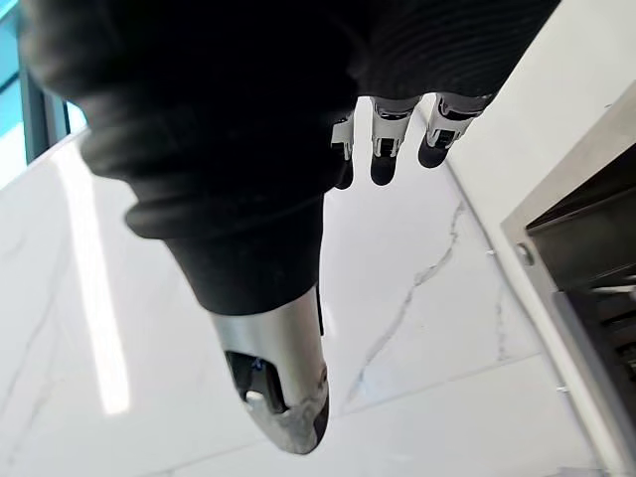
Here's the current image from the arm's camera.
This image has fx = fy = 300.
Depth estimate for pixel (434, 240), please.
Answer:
It's about 50.7 centimeters away.
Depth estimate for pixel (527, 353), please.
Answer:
It's about 45.2 centimeters away.
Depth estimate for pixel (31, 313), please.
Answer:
It's about 60.9 centimeters away.
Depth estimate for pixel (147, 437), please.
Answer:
It's about 49.4 centimeters away.
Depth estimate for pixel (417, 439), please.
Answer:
It's about 47.6 centimeters away.
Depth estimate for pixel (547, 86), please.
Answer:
It's about 21.9 centimeters away.
